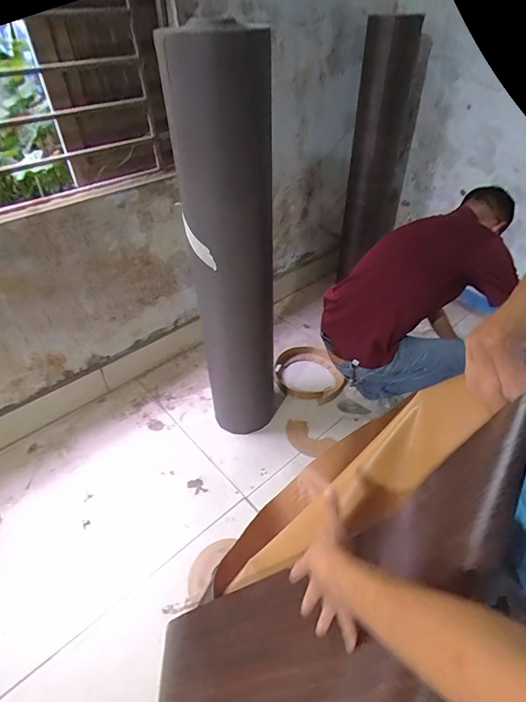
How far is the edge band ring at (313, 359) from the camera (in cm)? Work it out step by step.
Edges: (275, 376), (344, 376)
Actual size ~ 31.1 cm
Size in the image = 344 - 275 = 69 px
Focal length ~ 390 px
Depth = focal length * actual size / size in the image = 390 * 31.1 / 69 = 175.8 cm
